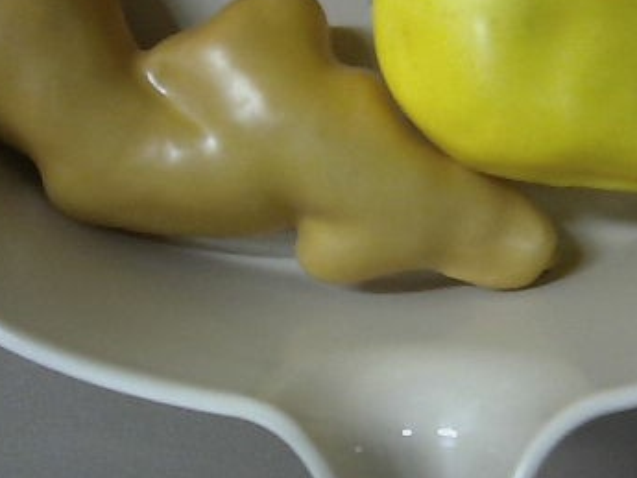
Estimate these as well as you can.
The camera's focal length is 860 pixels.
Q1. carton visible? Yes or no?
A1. No.

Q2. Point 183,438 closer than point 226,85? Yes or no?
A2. No.

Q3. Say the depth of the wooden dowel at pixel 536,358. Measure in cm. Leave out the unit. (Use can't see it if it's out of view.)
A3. can't see it

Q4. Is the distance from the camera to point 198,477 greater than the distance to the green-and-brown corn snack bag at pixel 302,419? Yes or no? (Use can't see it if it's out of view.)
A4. can't see it

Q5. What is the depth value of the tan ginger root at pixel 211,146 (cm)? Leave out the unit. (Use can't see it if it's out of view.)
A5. 16.3

